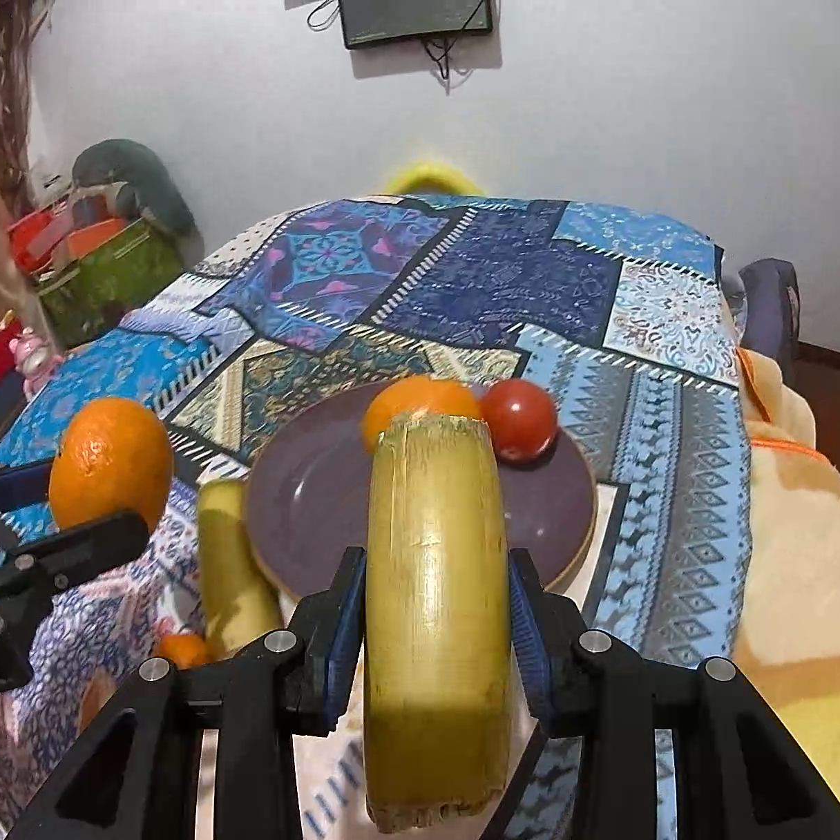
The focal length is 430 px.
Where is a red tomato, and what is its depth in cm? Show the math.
Pixel: (519, 413)
Opposite edges: (508, 380), (535, 458)
Size in pixels = √((535 - 508)² + (458 - 380)²) = 83 px
Physical size ≈ 4.7 cm
Distance = focal length × physical size / size in pixels = 430 × 4.7 / 83 = 24.3 cm
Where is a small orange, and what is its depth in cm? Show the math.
Pixel: (419, 394)
Opposite edges: (360, 424), (469, 389)
Size in pixels = √((469 - 360)² + (424 - 389)²) = 114 px
Physical size ≈ 6.2 cm
Distance = focal length × physical size / size in pixels = 430 × 6.2 / 114 = 23.4 cm
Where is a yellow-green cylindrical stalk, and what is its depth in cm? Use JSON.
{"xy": [435, 590], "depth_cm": 9.3}
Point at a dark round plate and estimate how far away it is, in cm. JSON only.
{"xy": [308, 481], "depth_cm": 24.5}
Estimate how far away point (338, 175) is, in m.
1.08
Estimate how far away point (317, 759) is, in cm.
14.6
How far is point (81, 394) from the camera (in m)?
0.30
